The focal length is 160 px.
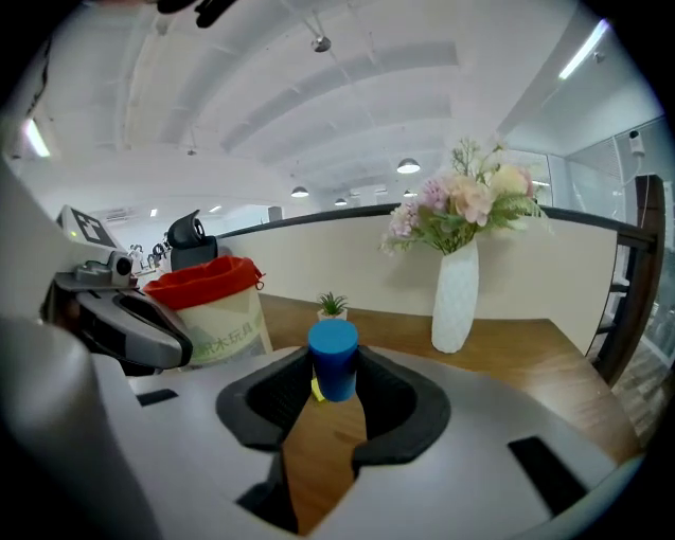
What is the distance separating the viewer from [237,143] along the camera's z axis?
9.650 feet

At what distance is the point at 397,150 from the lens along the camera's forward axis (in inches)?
141.91

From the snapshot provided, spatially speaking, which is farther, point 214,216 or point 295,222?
point 214,216

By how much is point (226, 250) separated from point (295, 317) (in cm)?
57.3

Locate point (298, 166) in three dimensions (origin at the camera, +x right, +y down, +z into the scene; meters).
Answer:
(-1.229, -3.248, 4.419)

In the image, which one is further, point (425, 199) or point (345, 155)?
point (345, 155)

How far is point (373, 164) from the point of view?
14.267 feet

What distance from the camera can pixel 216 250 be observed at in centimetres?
59.2

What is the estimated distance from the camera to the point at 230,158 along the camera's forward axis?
3.39 meters

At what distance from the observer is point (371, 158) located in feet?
13.26

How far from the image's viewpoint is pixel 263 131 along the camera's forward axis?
9.082ft

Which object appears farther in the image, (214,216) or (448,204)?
(214,216)

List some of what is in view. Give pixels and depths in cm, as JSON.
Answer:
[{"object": "blue block", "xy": [333, 360], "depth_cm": 9.6}]

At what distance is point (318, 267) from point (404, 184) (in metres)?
5.89

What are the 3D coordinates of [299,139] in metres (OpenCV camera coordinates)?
(-0.941, -3.243, 3.233)

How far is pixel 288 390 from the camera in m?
0.07

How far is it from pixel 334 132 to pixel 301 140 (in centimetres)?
85.2

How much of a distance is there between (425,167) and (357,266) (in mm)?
5307
